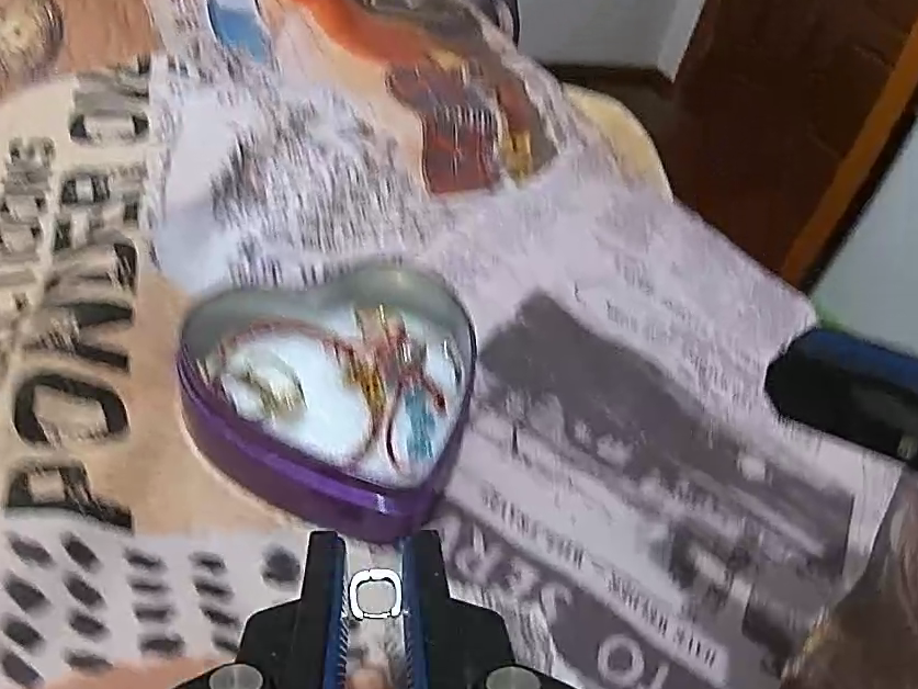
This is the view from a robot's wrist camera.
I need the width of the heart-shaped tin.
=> It's about 9 cm across.
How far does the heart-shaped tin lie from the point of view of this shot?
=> 22 cm from the camera.
